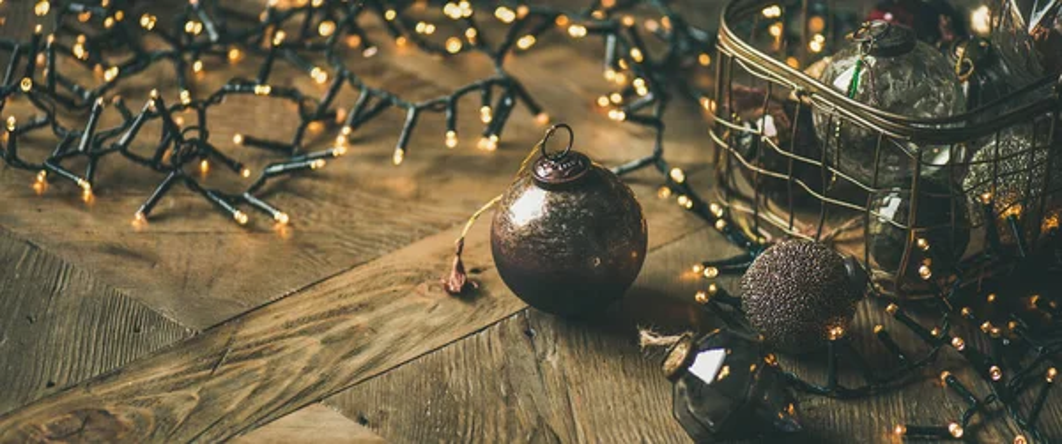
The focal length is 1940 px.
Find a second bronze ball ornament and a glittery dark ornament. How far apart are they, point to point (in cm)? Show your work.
Second bronze ball ornament: at (799, 296), depth: about 97.2 cm
Glittery dark ornament: at (569, 234), depth: about 97.6 cm
Gap across the image: about 12.0 cm
Depth gap = 97.6 - 97.2 = 0.4 cm
Distance = sqrt(gap across the image^2 + depth gap^2) = sqrt(12.0^2 + 0.4^2) = 12.0 cm
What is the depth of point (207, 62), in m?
1.303
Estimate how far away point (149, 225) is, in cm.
112.1
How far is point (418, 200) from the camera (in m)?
1.155
